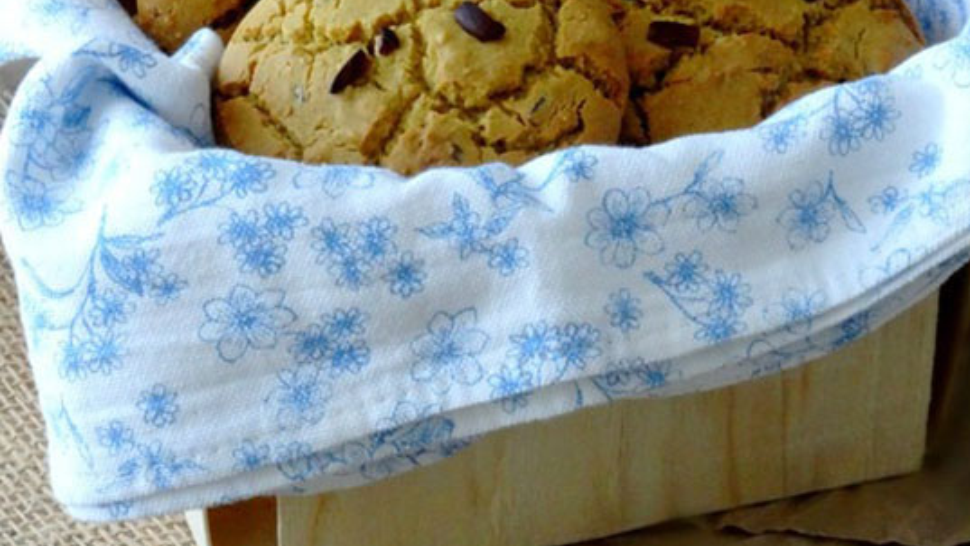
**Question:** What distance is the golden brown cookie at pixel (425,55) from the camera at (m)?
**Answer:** Approximately 0.651 m.

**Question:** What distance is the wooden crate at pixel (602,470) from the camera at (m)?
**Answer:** Approximately 0.671 m.

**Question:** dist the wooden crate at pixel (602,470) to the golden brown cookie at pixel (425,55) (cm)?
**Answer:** Approximately 9.9 cm.

